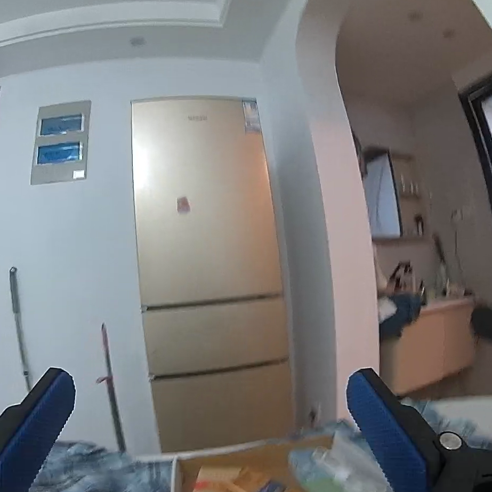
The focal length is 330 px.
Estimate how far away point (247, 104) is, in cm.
123.2
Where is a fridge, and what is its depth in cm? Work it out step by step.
Location: (213, 306)
Edge pixels: (139, 278), (279, 262)
Size in the image = sqrt((279 - 139)**2 + (278 - 262)**2) = 141 px
True size ~ 51.3 cm
Distance from the camera = focal length * true size / size in the image = 330 * 51.3 / 141 = 120.1 cm
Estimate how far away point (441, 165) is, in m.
1.783
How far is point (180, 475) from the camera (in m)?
0.386
